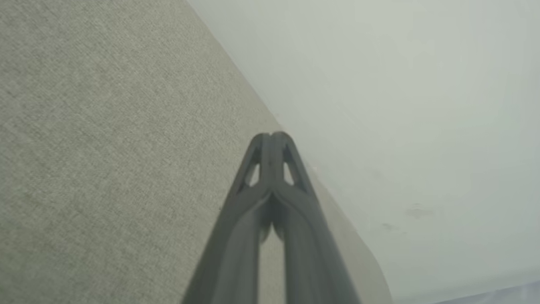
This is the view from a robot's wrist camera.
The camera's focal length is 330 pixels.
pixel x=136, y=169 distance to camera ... 21.1 centimetres
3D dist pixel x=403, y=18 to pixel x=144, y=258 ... 54.5 centimetres
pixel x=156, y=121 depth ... 24.1 centimetres
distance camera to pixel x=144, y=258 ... 19.7 centimetres
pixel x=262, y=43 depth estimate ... 58.8 centimetres
